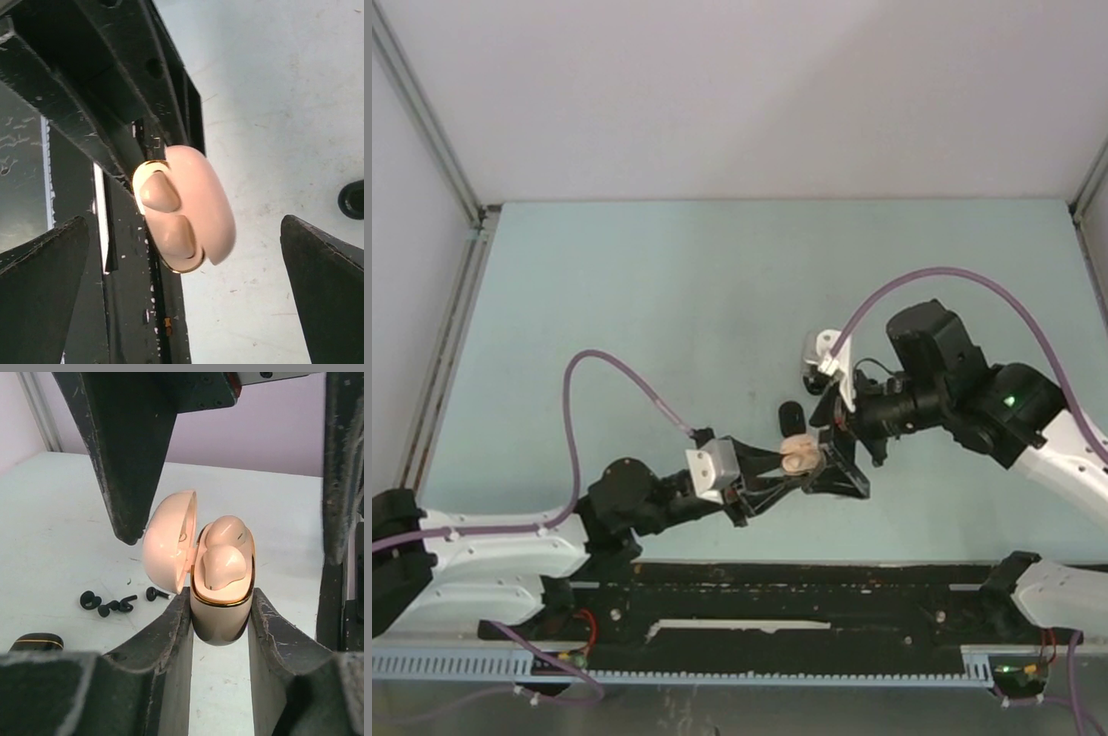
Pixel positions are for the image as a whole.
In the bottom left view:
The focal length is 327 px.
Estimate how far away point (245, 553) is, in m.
0.118
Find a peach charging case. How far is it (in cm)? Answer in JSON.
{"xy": [222, 612], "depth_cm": 10.7}
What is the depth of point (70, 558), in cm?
48.6
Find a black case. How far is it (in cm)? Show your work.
Location: (35, 642)
Endpoints: (14, 642), (63, 642)
Apparent span = 63 - 14 = 49 px
True span ≈ 5.1 cm
Distance from the camera = focal length * true span / apparent span = 327 * 5.1 / 49 = 34.0 cm
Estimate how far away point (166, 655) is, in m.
0.075
